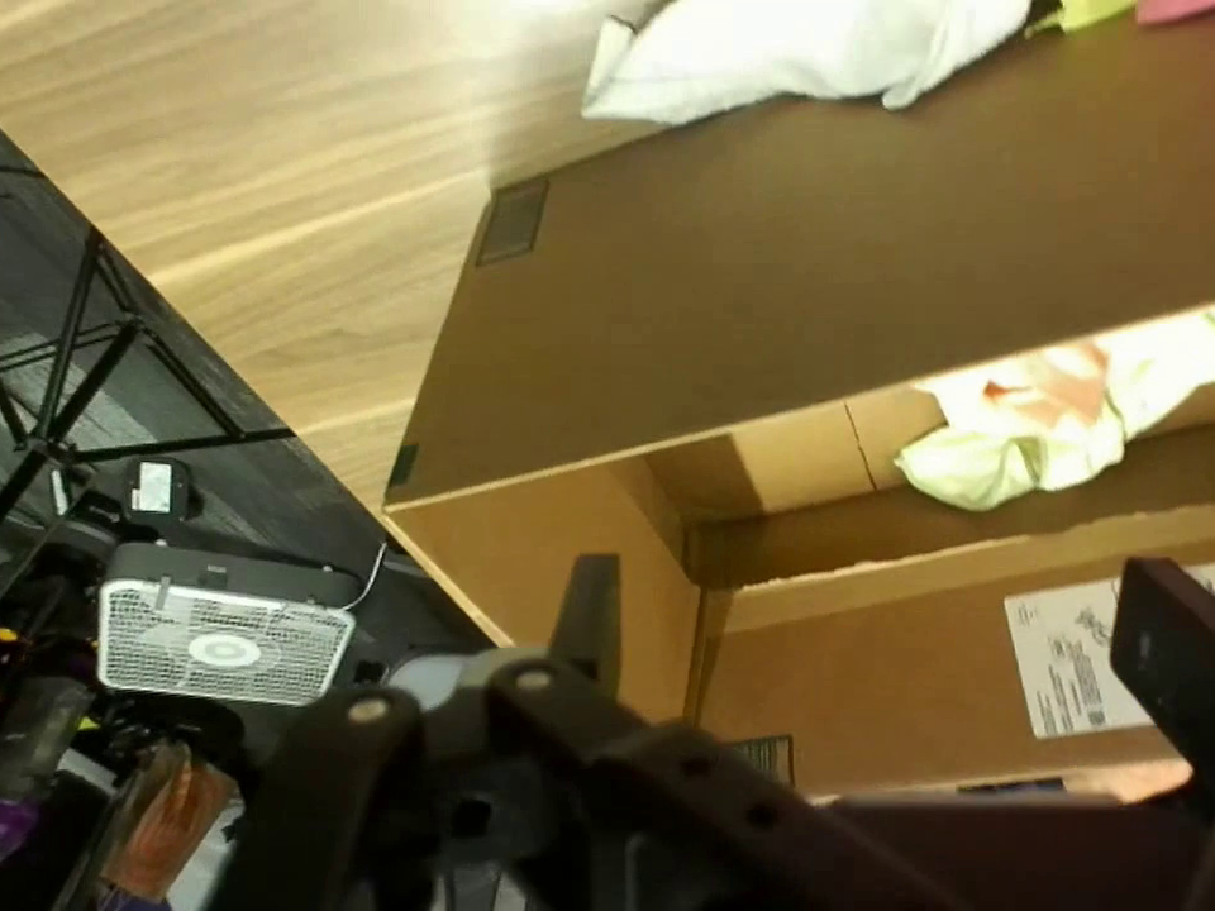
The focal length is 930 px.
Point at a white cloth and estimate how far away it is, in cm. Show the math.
Pixel: (723, 52)
Edge pixels: (594, 61), (972, 61)
Apparent size = 972 − 594 = 378 px
Actual size ≈ 20.4 cm
Distance from the camera = focal length × actual size / apparent size = 930 × 20.4 / 378 = 50.2 cm
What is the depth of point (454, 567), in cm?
45.9
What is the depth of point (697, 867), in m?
0.081
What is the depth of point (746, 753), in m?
0.667
